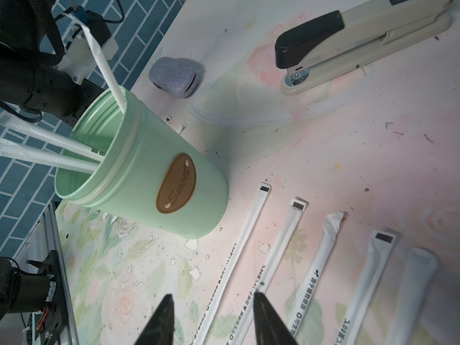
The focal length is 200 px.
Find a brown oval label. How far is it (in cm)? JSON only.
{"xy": [178, 183], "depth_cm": 19.3}
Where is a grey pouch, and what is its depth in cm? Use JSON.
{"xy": [172, 75], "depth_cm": 39.9}
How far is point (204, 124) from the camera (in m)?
0.344
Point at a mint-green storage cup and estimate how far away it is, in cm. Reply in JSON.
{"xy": [140, 143], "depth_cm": 15.8}
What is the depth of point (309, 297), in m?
0.177
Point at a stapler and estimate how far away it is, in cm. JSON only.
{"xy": [339, 41], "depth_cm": 20.7}
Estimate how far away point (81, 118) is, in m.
0.208
